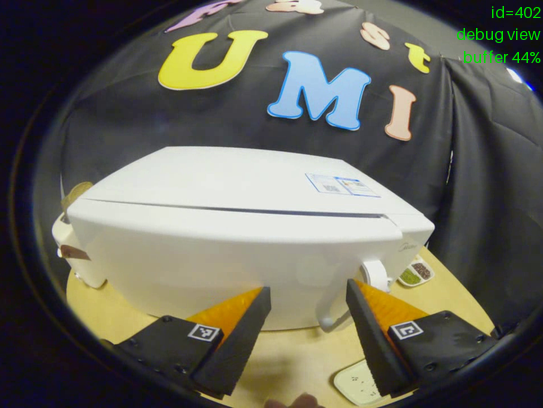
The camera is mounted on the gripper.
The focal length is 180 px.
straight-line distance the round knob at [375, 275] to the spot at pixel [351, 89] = 72.8 centimeters
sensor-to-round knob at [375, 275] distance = 12.7 centimeters
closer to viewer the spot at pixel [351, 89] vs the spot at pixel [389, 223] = the spot at pixel [389, 223]
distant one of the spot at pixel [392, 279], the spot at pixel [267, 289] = the spot at pixel [392, 279]
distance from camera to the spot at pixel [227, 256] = 12.3 centimeters
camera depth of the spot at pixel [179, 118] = 48.8 centimeters
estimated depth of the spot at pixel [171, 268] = 12.8 centimeters
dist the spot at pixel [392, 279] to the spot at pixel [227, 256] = 20.8 centimeters
